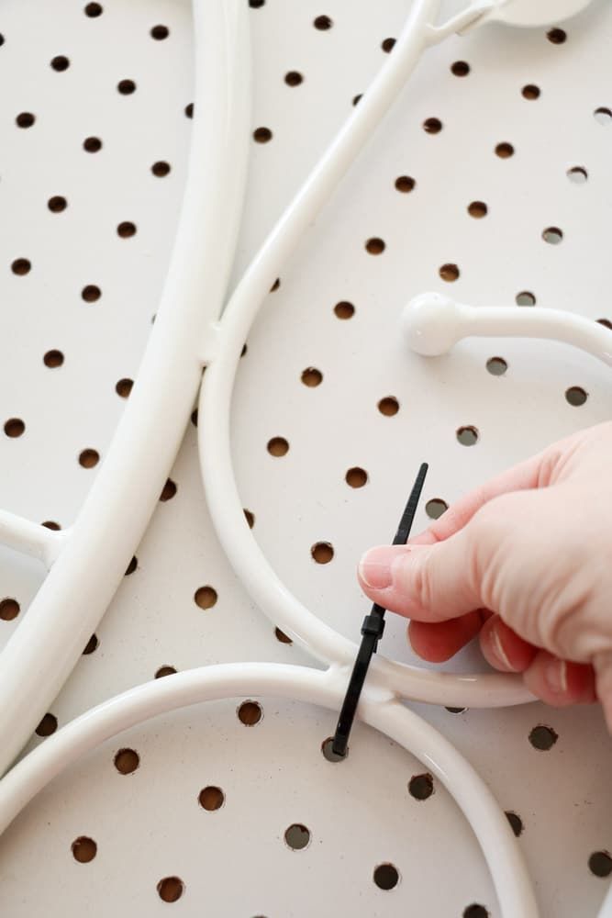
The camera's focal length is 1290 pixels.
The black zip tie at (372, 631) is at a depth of 37.1 cm.
